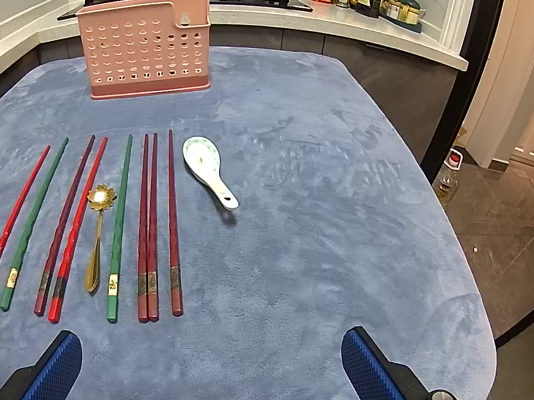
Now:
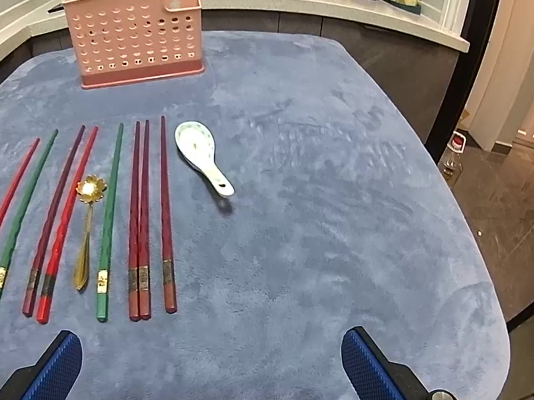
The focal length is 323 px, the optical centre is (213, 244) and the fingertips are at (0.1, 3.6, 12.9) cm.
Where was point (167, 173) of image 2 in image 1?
[175, 185]
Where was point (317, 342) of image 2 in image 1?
[313, 345]
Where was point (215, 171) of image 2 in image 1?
[220, 184]
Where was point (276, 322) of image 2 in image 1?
[274, 326]
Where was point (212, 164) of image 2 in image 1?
[217, 178]
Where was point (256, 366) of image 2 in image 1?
[255, 366]
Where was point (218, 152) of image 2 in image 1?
[223, 166]
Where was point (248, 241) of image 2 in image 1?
[250, 251]
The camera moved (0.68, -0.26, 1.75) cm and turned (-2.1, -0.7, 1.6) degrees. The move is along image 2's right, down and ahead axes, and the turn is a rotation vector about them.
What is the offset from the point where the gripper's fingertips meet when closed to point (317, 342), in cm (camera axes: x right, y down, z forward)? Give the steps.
Match in image 1: (313, 345)
Lens distortion: small
Without the rotation = (313, 345) rotated by (2.1, 0.7, -1.6) degrees = (319, 330)
Parallax in y = 330 − 342 = -12 px
Pixels from centre = 330 − 244 = 86 px
Depth = (focal length × move down − pixels from centre × move ahead) ÷ parallax = (323 × (-0.26) − 86 × 1.75) ÷ (-12) = (-83.98 − 150.5) ÷ (-12) = -234.48 ÷ (-12) = 19.5 cm
Right of the camera ≈ 6.8 cm
Down from the camera ≈ 6.4 cm
From the fingertips = (right, down, depth) − fingertips = (6.8, 6.4, 19.5) − (0.1, 3.6, 12.9) = (6.7, 2.8, 6.6) cm
Between the fingers? no
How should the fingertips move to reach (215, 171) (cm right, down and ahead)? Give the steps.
Match in image 1: (220, 184)
Lens distortion: small
Without the rotation = (220, 184) rotated by (2.1, 0.7, -1.6) degrees = (222, 171)
Parallax in x = 222 − 215 = 7 px, too small to triangulate
Depth by eye ≈ 27.5 cm
Right of the camera = (x − centre x) × depth ÷ focal length = (215 − 213) × 27.5 ÷ 323 = 0.2 cm
Down from the camera = (y − centre y) × depth ÷ focal length = (171 − 244) × 27.5 ÷ 323 = -6.2 cm
From the fingertips = (right, down, depth) − fingertips = (0.2, -6.2, 27.5) − (0.1, 3.6, 12.9) = (0.1, -9.8, 14.6) cm
Between the fingers? no
